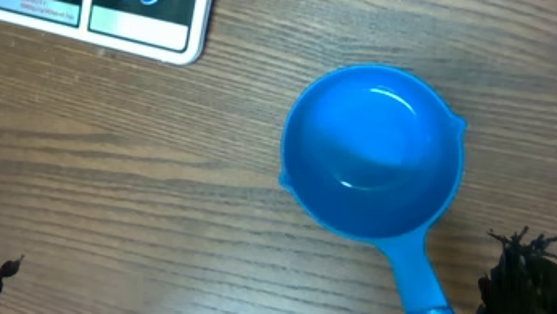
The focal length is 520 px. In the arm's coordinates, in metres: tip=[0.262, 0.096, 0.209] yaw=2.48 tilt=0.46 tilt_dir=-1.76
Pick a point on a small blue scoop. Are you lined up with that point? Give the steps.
Small blue scoop: pixel (372, 139)
Spot straight below the gripper: (320, 138)
Error right in the image ~ 0.027 m
Error up in the image ~ -0.001 m
Image right, in the arm's axes = (cos(yaw), sin(yaw)) = (cos(2.48), sin(2.48)) = (-0.789, 0.614)
Image up, in the arm's axes = (-sin(yaw), cos(yaw)) = (-0.614, -0.789)
Move = error right * image right + error up * image up = 0.027 * (-0.789, 0.614) + (-0.001) * (-0.614, -0.789) = (-0.021, 0.017) m
Target = tip + move = (0.262, 0.096) + (-0.021, 0.017) = (0.241, 0.113) m
Length of the move = sqrt((-0.021)**2 + 0.017**2) = 0.027 m
Lined up (within 0.02 m)? 0.027 >= 0.02, so no
